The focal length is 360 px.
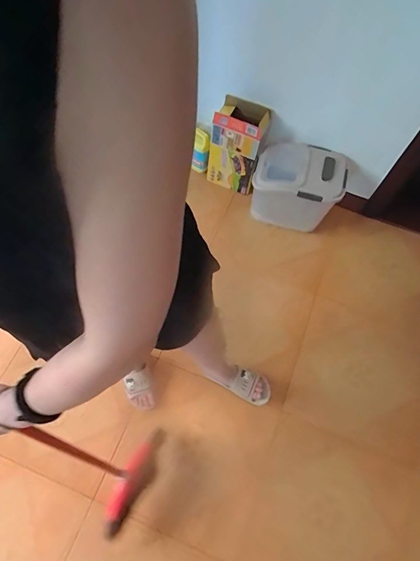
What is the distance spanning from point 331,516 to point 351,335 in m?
0.645

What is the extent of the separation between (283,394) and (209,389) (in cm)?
29.8

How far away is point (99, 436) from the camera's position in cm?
116.5

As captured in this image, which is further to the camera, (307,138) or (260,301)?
(260,301)

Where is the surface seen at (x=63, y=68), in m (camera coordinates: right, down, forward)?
(-0.058, -0.084, 0.142)

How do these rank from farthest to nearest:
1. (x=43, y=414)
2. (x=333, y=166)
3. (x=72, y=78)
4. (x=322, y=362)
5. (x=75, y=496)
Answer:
(x=322, y=362) > (x=333, y=166) > (x=75, y=496) > (x=43, y=414) > (x=72, y=78)

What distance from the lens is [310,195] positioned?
1325 mm

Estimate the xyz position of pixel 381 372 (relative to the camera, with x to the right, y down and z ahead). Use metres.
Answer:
(0.667, 0.359, 1.401)

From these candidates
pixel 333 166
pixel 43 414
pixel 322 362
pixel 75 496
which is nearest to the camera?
pixel 43 414

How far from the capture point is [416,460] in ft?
4.137

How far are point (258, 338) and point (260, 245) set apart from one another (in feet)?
1.336

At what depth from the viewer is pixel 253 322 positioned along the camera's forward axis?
151.5 cm

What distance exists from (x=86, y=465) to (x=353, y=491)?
904 mm

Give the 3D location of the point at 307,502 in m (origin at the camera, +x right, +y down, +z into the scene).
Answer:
(0.325, 0.741, 1.200)

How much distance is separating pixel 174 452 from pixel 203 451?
9.9 cm

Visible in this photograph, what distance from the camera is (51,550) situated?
1089mm

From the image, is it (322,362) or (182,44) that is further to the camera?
(322,362)

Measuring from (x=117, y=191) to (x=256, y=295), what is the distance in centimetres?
138.6

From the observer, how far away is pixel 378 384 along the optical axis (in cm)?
138.8

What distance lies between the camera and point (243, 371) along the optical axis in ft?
3.977

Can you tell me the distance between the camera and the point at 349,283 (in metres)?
1.514

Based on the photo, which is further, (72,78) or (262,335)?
(262,335)

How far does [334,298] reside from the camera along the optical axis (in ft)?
4.968
